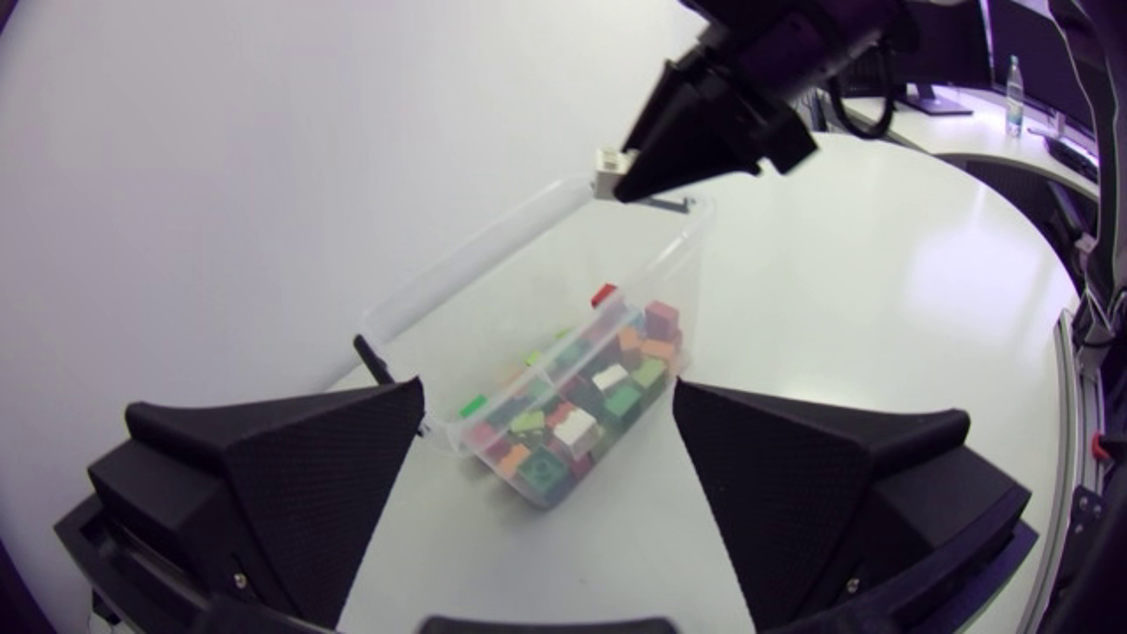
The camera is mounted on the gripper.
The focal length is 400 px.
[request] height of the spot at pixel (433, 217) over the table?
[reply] About 12.8 cm.
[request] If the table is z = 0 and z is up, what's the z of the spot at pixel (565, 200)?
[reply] About 16.0 cm.
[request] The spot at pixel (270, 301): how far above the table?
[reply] About 16.5 cm.
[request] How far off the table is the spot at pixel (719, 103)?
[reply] About 29.1 cm.
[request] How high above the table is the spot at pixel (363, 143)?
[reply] About 28.5 cm.
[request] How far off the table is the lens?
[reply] About 33.5 cm.
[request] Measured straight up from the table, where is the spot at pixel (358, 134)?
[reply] About 30.0 cm.
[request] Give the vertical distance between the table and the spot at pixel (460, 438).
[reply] About 17.5 cm.
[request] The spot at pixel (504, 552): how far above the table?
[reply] About 0.0 cm.
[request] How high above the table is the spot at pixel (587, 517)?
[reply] About 0.0 cm.
